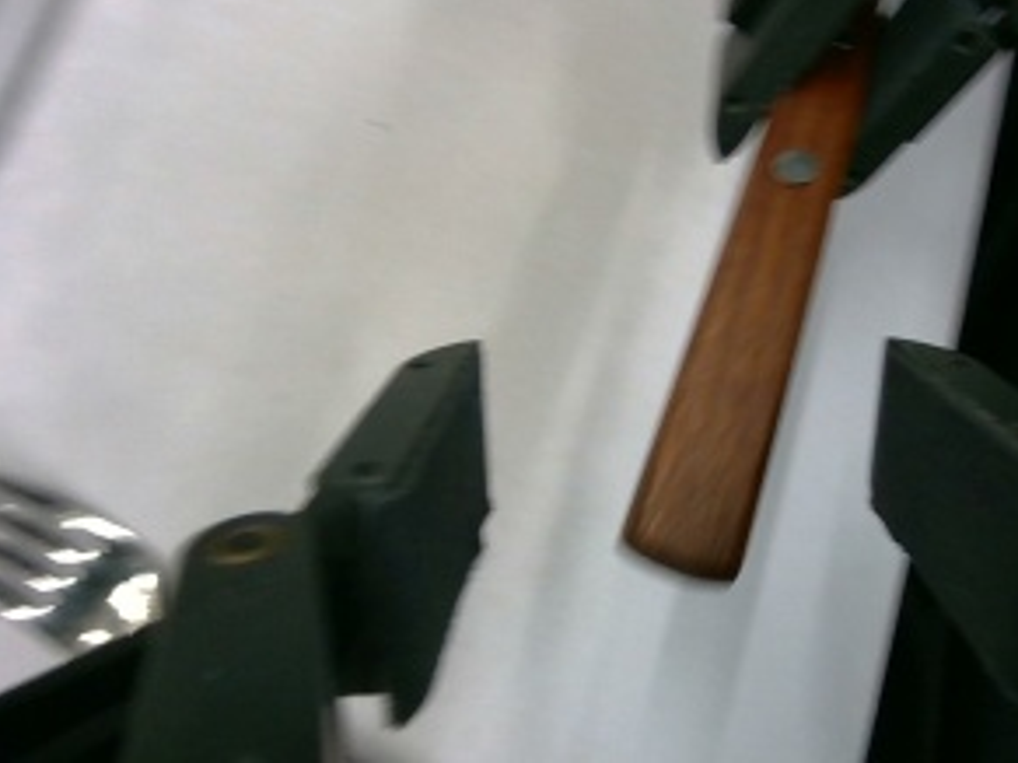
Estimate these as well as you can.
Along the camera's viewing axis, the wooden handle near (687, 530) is 10 cm out.
